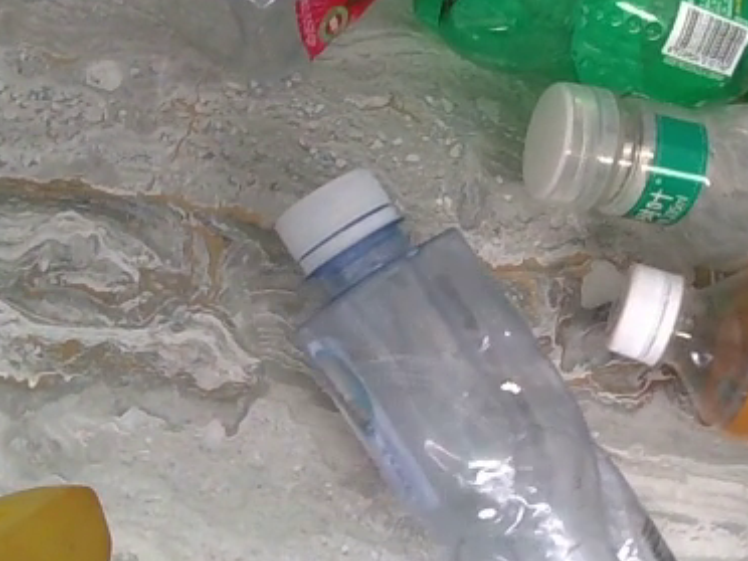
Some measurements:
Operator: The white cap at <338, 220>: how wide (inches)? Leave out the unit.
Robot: 0.7
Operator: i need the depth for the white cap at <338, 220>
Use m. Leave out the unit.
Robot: 0.214
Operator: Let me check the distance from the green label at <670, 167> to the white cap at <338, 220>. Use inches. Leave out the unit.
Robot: 4.1
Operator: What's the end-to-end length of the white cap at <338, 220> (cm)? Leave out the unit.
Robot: 3.1
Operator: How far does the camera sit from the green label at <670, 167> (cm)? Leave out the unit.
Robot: 24.7
